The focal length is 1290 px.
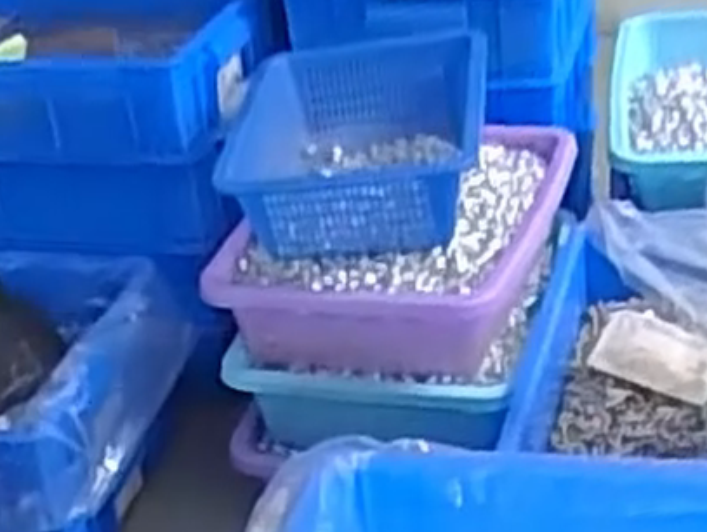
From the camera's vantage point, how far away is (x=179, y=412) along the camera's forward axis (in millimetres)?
1362

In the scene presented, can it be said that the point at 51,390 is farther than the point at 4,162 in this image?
No

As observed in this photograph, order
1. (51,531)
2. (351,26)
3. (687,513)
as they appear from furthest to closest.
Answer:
1. (351,26)
2. (51,531)
3. (687,513)

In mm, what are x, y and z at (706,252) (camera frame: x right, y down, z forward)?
(268, -10, 1007)

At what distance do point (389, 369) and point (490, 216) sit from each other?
0.169m

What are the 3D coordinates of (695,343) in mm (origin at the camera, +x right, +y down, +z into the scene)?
(315, 72, 1215)

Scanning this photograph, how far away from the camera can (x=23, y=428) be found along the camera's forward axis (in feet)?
3.662

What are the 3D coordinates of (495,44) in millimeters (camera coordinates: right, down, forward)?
(147, -229, 1360)

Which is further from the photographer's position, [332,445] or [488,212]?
[488,212]

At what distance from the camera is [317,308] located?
1152 millimetres

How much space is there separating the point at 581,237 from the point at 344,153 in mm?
257

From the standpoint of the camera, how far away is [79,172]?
52.15 inches

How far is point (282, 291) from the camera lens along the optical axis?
116.2cm

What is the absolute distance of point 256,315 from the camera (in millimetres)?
1190

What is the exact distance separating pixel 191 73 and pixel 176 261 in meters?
0.205

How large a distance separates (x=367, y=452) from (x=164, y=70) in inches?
22.67

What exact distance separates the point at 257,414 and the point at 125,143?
30.6 centimetres

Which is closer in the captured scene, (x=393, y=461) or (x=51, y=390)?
(x=393, y=461)

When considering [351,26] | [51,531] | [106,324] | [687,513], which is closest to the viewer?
[687,513]

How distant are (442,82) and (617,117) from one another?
233mm

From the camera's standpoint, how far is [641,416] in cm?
117.6

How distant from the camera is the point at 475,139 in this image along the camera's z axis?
132.4 cm

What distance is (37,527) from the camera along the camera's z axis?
112.0cm
